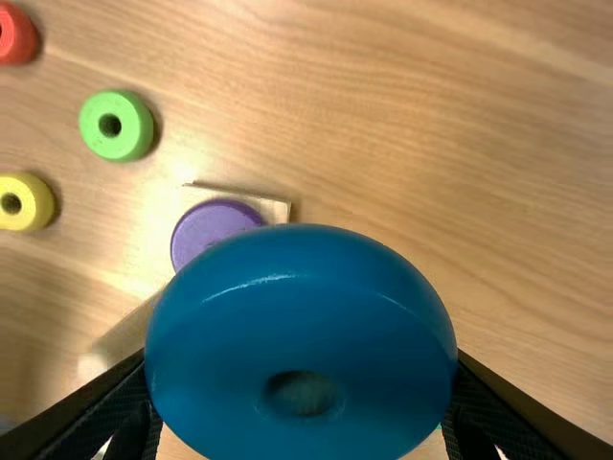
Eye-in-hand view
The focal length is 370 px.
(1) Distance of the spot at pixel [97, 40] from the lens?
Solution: 27.7 centimeters
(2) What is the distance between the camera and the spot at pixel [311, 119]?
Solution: 27.8 centimeters
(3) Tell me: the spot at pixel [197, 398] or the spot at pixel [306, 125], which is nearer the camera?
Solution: the spot at pixel [197, 398]
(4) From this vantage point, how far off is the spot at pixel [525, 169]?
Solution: 27.4 centimeters
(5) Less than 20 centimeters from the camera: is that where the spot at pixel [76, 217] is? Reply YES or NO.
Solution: NO
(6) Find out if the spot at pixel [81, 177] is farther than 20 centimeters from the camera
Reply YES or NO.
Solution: YES
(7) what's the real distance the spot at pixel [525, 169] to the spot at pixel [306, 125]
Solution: 16.6 centimeters
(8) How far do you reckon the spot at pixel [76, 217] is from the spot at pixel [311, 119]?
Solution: 21.1 centimeters
